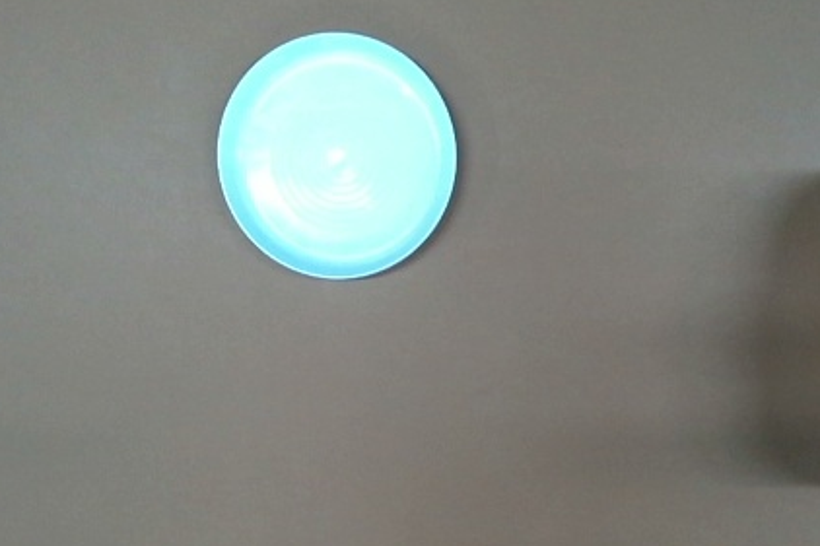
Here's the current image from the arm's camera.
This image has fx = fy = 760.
Is the light blue plate small enough across to fit a 7.6cm opening? -> No.
How far does the light blue plate lie from the point of view of this shot in cm? Digits only. -> 58.7
